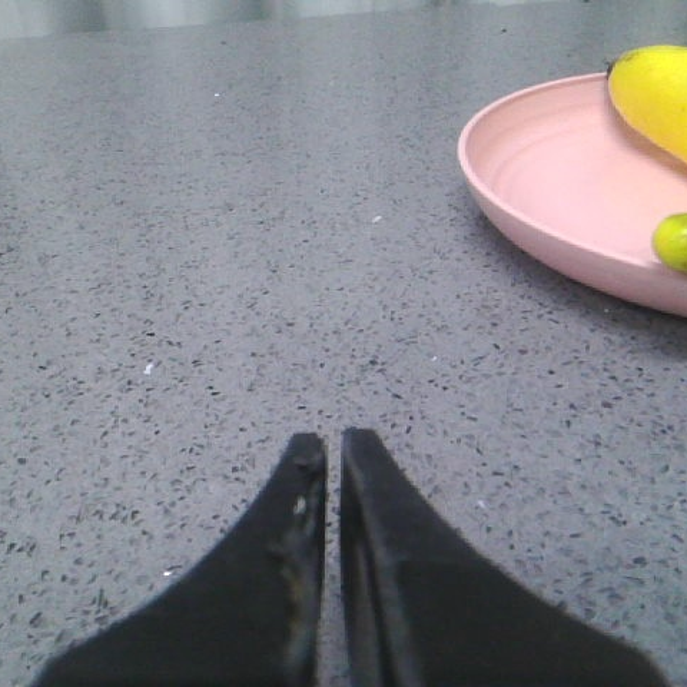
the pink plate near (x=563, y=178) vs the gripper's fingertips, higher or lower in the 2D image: higher
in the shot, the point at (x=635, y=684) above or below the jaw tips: below
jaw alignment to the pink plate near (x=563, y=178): right 10 centimetres, up 2 centimetres
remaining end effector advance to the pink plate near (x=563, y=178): 21 centimetres
